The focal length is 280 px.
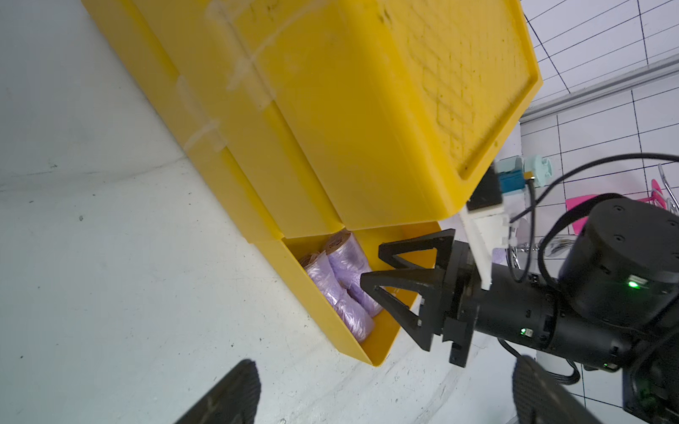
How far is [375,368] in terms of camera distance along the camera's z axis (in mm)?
359

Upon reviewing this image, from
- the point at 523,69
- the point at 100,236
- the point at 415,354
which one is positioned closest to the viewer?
the point at 523,69

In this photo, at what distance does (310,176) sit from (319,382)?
243 mm

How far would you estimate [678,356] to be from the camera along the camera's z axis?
0.147 m

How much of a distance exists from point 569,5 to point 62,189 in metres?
0.734

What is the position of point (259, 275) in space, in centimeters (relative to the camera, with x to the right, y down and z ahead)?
(-7.4, 5.7, 28.7)

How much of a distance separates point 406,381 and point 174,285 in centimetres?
31.1

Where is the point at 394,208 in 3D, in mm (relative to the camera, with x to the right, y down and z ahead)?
(25, -1, 124)

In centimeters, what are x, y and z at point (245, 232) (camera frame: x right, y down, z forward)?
(-8.1, 1.7, 26.7)

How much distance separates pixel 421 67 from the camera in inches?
4.39

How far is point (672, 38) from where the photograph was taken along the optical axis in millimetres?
484

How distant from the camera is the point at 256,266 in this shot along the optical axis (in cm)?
28.7

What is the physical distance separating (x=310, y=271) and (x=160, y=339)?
120mm

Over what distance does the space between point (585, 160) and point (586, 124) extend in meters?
0.090

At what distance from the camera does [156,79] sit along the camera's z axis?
21.3cm

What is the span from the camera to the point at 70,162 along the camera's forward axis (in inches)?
8.71

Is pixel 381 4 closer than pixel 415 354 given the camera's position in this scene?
Yes

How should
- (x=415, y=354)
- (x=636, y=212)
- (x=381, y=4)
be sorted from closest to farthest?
1. (x=381, y=4)
2. (x=636, y=212)
3. (x=415, y=354)

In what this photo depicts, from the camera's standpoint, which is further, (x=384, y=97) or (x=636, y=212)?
(x=636, y=212)

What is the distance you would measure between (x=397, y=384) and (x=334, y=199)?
32.9 centimetres

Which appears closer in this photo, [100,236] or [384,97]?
[384,97]

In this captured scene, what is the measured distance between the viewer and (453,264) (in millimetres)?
224

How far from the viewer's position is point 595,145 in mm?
639
